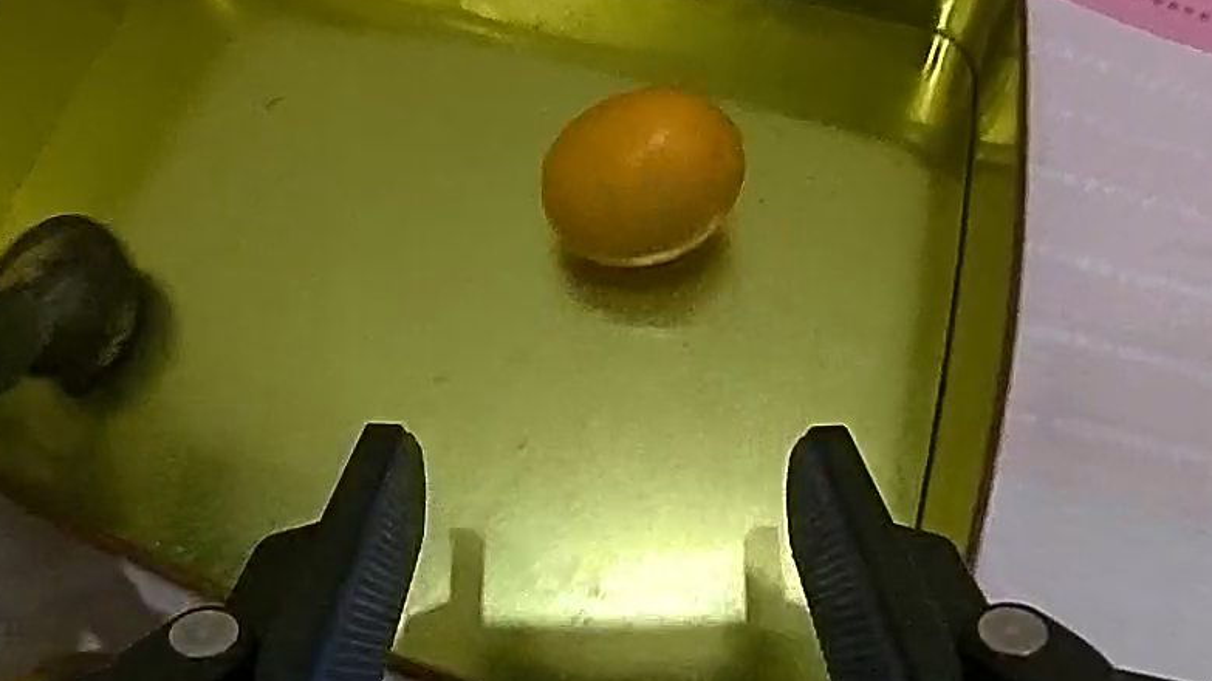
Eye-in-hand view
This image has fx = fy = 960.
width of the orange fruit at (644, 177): 4 cm
